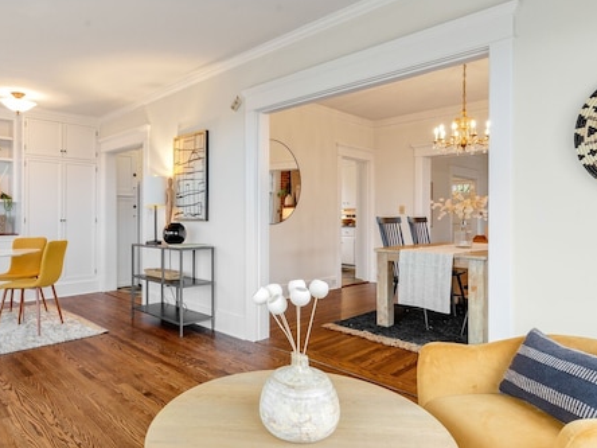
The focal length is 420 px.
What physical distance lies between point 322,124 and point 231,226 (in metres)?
2.67

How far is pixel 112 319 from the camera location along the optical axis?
4371 millimetres

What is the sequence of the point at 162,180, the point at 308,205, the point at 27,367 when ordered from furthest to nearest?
the point at 308,205
the point at 162,180
the point at 27,367

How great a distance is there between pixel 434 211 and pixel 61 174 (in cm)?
574

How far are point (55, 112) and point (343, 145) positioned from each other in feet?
13.4

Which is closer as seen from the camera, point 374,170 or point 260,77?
point 260,77

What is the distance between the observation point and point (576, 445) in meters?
1.26

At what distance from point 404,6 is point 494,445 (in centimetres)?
243

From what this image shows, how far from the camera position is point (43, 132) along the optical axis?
17.3 feet

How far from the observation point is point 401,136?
21.6 ft

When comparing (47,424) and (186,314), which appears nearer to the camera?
(47,424)

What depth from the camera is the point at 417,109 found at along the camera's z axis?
242 inches

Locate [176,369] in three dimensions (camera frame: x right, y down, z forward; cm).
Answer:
(-91, 107, 305)

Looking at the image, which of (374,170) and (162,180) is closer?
(162,180)

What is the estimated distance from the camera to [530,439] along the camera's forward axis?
1.51 meters

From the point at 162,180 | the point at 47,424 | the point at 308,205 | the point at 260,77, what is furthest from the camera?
the point at 308,205

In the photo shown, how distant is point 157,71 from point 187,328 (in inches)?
102

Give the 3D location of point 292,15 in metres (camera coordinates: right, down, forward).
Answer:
(-0.05, -1.51, 2.98)

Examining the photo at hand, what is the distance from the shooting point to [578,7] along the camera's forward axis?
2.11 metres

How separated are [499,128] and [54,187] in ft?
17.6

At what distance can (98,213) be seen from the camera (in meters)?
5.81

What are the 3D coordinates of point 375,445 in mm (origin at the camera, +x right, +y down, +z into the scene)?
(214, 635, 1261)

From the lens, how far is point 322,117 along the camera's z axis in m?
5.96
